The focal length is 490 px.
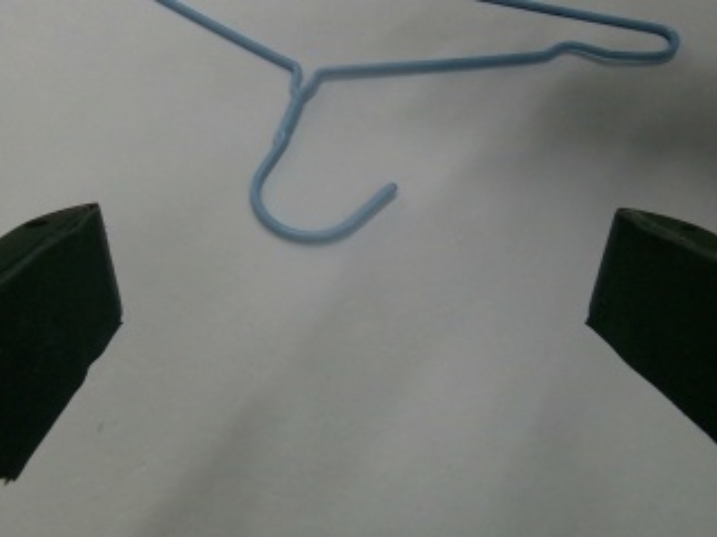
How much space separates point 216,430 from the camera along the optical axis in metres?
0.152

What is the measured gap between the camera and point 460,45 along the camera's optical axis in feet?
0.886

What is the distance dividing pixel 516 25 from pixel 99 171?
0.787 ft

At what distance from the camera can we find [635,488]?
0.527 feet

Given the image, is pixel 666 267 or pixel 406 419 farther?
pixel 406 419

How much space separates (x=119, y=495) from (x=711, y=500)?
18.5 cm

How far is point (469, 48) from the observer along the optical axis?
27.0 cm

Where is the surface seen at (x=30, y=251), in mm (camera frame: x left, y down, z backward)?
(47, -2, -66)

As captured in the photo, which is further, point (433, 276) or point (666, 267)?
point (433, 276)

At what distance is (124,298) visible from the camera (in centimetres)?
17.1

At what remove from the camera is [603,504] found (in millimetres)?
157

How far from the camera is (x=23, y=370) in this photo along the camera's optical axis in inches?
2.48

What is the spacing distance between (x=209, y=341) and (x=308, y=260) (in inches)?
1.90

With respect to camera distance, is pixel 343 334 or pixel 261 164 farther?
pixel 261 164

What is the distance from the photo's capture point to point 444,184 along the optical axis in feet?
0.713

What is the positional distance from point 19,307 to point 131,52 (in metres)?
0.221

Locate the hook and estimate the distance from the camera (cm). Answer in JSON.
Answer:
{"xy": [312, 238], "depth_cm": 19.4}

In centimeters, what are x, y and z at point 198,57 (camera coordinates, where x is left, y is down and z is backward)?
(8.2, -10.8, -24.2)
